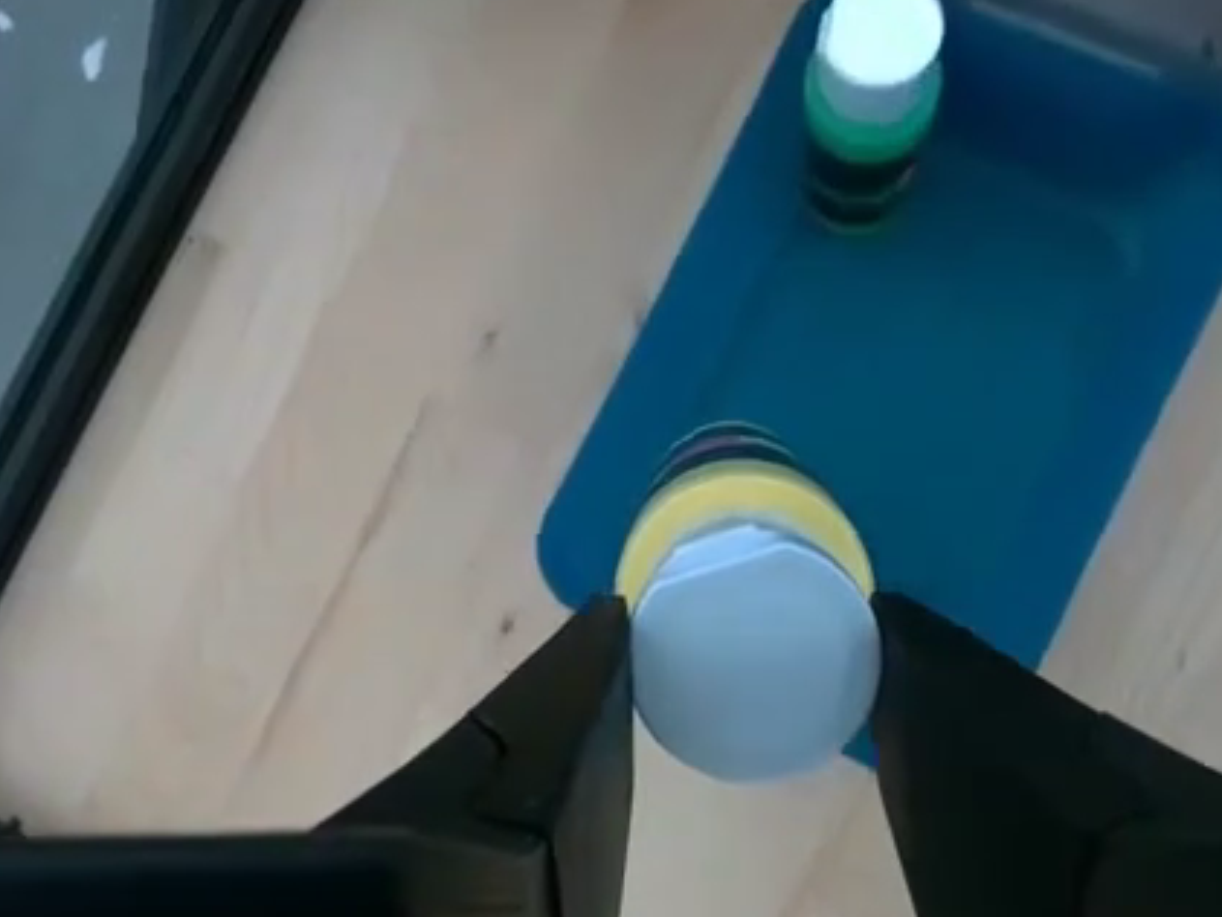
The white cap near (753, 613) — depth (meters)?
0.092 meters

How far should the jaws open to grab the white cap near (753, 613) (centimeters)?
2.4 centimeters

